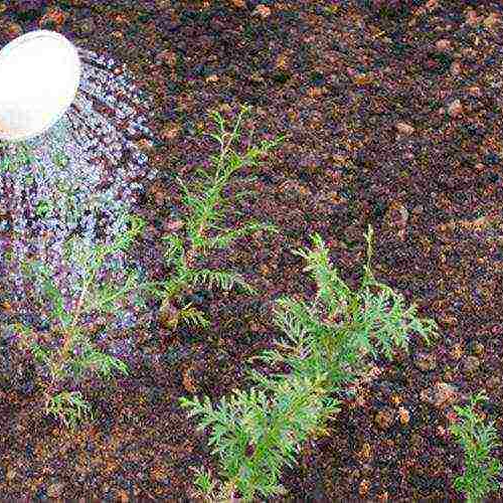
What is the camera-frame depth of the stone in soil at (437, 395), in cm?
290.6
